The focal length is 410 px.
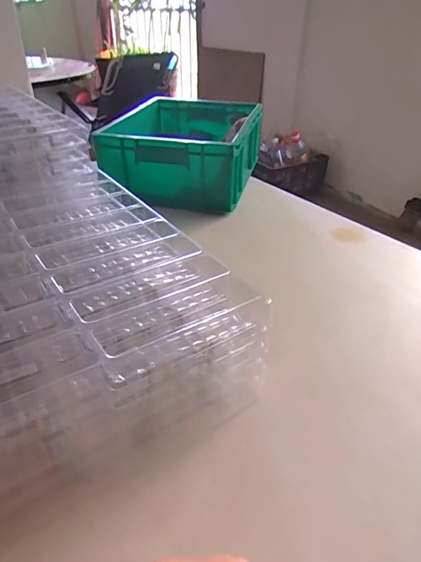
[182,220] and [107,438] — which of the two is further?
[182,220]

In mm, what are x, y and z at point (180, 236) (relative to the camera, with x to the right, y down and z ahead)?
(-38, -55, 517)

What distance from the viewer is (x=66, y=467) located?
1.159ft

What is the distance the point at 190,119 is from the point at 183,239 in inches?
33.10

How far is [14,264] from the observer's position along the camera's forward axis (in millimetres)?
475

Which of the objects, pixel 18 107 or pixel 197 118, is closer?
pixel 18 107

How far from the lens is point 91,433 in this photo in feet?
1.159

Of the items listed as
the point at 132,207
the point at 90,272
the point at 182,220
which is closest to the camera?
the point at 90,272

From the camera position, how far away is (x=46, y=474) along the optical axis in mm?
348

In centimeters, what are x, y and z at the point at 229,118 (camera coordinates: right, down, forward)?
(5.6, -47.4, 121.2)

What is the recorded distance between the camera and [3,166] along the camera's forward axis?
0.634 m

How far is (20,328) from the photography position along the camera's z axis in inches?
15.61

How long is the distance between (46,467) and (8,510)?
44mm

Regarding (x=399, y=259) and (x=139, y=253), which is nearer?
(x=139, y=253)

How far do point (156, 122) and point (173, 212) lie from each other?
437 millimetres

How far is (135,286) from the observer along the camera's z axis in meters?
0.467

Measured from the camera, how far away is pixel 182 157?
2.827ft

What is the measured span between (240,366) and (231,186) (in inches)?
20.15

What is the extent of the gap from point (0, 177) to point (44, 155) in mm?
78

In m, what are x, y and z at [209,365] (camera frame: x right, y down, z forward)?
(-0.001, 0.086, 0.424)

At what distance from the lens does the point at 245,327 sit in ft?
1.362

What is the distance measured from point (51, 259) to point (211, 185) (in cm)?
47.3

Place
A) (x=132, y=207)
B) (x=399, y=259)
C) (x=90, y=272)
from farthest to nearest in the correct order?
(x=399, y=259)
(x=132, y=207)
(x=90, y=272)
